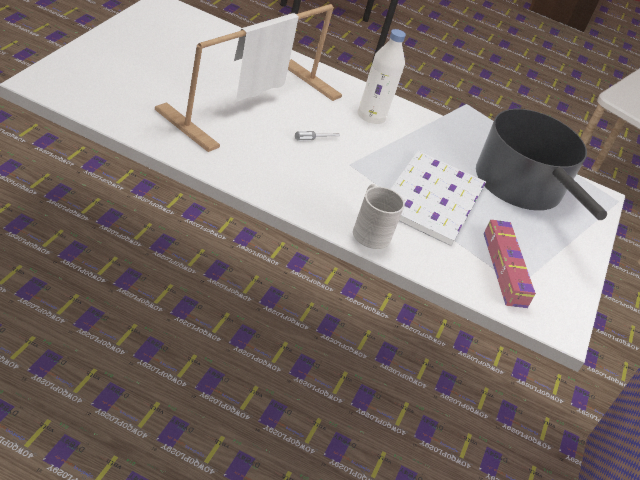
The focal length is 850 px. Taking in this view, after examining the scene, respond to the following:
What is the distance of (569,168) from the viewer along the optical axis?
1686 mm

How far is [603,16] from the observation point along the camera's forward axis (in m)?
4.561

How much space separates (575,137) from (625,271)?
4.190ft

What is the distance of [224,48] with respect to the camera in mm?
1940

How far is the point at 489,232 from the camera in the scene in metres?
1.619

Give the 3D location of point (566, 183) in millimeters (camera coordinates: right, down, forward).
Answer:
(472, -108, 1634)

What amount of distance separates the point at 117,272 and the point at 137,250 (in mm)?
108

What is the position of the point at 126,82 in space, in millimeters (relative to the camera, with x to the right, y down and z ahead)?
(-396, -323, 1748)

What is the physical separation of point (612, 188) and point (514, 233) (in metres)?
1.861

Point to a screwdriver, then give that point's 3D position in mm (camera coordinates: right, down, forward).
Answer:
[312, 135], at (-15, -213, 1735)

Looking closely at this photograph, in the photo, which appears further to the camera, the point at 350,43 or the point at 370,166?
the point at 350,43

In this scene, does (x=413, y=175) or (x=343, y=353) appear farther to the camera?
(x=343, y=353)

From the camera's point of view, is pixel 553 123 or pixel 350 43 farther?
pixel 350 43

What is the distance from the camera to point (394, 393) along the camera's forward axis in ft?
7.455

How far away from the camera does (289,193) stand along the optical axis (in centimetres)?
160.2

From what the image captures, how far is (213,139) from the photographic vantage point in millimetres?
1652

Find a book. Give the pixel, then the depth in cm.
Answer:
(436, 197), 167.4 cm

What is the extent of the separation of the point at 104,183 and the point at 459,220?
1.366 metres

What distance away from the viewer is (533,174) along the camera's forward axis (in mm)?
1687
